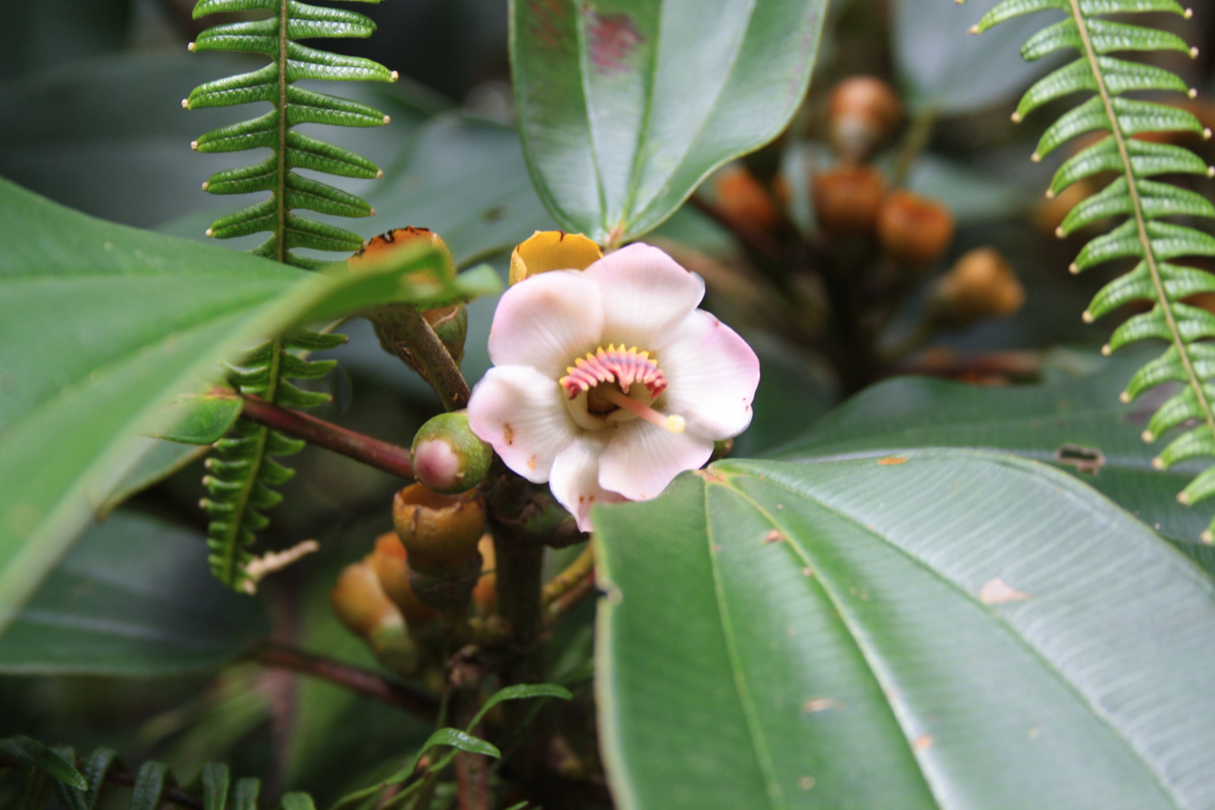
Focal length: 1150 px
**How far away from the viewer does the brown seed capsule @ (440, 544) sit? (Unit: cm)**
roughly 12.2 cm

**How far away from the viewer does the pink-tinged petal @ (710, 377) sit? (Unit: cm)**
roughly 12.5 cm

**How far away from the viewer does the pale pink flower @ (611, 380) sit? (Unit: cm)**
roughly 12.1 cm

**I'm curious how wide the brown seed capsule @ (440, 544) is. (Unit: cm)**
roughly 0.9 cm

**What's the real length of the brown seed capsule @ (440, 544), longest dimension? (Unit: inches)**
roughly 0.6 in

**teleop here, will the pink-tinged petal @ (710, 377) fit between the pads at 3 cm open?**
yes

